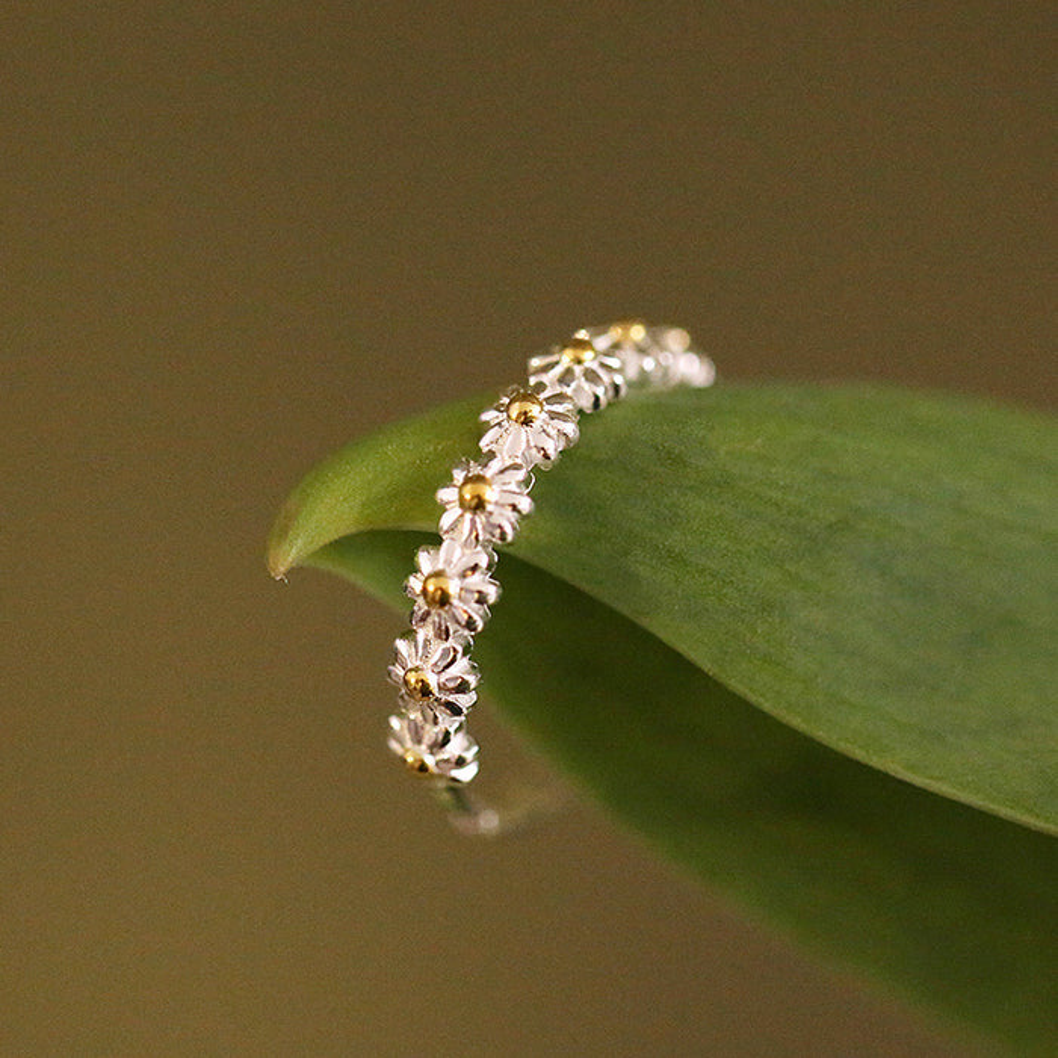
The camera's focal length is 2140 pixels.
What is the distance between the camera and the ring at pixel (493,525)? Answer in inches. 2.8
